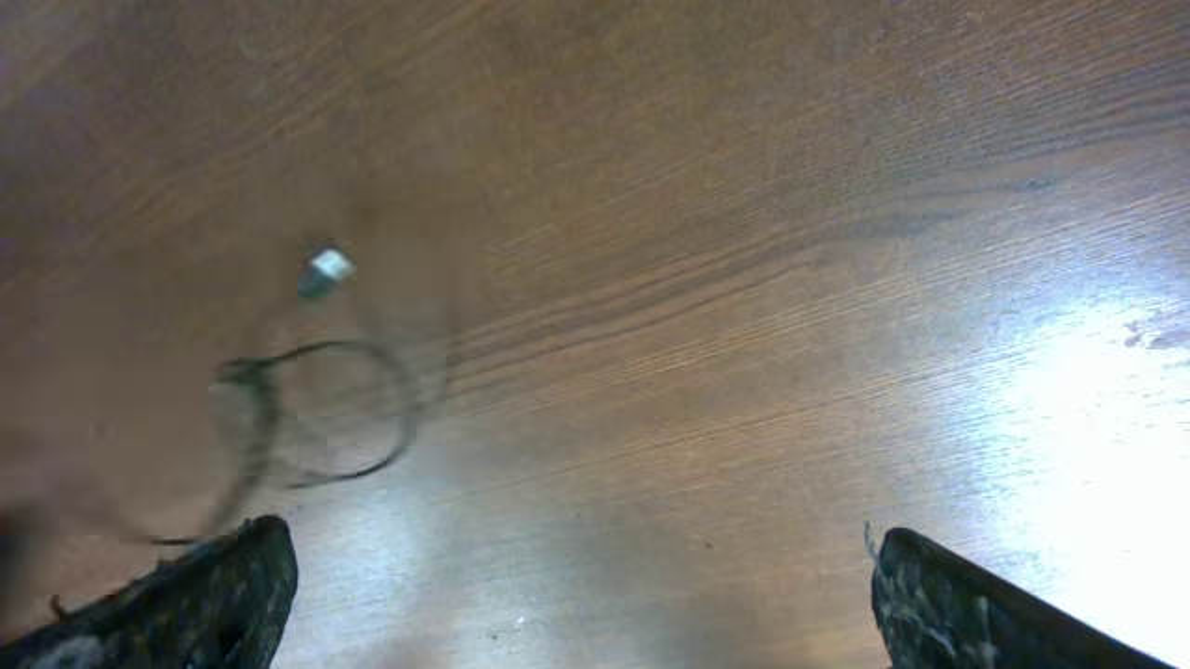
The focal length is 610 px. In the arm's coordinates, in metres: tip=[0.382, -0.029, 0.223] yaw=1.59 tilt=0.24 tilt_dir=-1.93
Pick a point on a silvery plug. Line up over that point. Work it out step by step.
Silvery plug: at (328, 272)
Spot straight below the gripper: (693, 253)
Gap right in the picture ≈ -0.215 m
Gap up in the picture ≈ -0.023 m
Picture right, in the arm's axes = (cos(yaw), sin(yaw)) = (cos(1.59), sin(1.59)) = (-0.019, 1.000)
Picture up, in the arm's axes = (-sin(yaw), cos(yaw)) = (-1.000, -0.019)
Move = gap right * picture right + gap up * picture up = -0.215 * (-0.019, 1.000) + (-0.023) * (-1.000, -0.019) = (0.027, -0.215) m
Target = tip + move = (0.382, -0.029) + (0.027, -0.215) = (0.409, -0.244) m
Length of the move = sqrt(0.027^2 + (-0.215)^2) = 0.217 m
Already lined up (within 0.02 m)? 0.217 >= 0.02, so no
